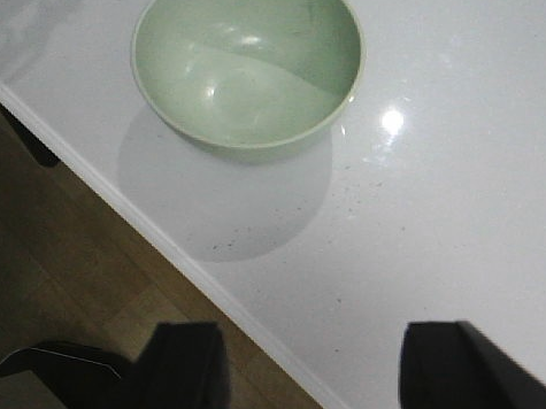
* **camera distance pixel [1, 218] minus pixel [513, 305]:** 87.1 cm
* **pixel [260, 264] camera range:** 34.1 cm
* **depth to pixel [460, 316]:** 32.9 cm
